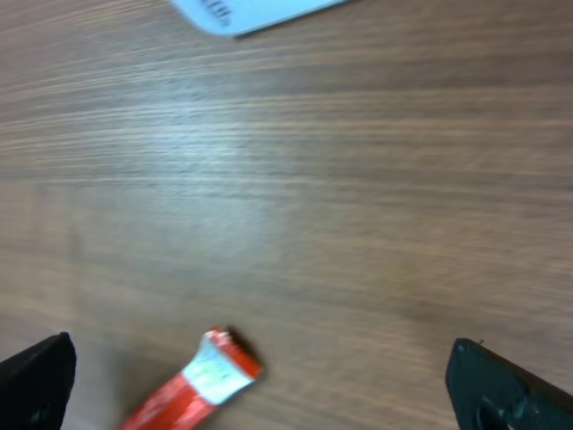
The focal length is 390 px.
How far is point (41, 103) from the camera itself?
0.847 feet

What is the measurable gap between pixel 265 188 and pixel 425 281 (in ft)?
0.287

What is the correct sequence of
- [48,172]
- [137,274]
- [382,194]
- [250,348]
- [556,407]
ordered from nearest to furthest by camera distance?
[556,407] → [382,194] → [250,348] → [137,274] → [48,172]

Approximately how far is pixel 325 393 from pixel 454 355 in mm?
114

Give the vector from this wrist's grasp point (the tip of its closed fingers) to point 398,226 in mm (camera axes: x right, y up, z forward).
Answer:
(56, 30, 83)

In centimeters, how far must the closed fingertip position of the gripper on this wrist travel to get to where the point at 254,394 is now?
12.8

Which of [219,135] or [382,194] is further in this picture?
[219,135]

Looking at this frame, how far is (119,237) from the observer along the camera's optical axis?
9.31 inches

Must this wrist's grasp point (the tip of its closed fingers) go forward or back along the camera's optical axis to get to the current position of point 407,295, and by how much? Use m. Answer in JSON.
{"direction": "forward", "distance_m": 0.082}

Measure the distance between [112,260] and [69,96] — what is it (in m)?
0.114

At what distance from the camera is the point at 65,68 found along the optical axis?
24.8 centimetres

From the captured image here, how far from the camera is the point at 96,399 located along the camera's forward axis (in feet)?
0.820

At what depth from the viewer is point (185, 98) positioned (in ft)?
0.704

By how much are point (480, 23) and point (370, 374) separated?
0.160 meters

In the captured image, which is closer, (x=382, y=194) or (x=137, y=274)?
(x=382, y=194)

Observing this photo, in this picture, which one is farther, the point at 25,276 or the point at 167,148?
the point at 25,276

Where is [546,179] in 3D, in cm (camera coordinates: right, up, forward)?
(10.1, 1.4, 15.7)

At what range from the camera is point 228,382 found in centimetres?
20.0

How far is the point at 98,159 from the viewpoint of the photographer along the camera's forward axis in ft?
0.788

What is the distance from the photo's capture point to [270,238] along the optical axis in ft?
0.655

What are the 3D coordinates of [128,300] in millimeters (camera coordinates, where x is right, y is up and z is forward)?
(-99, -53, 236)

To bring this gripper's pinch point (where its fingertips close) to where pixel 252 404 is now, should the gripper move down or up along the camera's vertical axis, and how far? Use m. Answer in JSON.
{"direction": "down", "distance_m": 0.067}

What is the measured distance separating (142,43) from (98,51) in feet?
0.118

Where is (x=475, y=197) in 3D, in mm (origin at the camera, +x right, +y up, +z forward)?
(78, 7, 166)

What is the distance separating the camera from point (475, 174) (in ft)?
0.543

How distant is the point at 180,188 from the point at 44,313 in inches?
5.87

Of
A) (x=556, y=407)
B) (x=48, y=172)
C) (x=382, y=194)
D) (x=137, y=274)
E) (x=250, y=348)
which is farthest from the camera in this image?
(x=48, y=172)
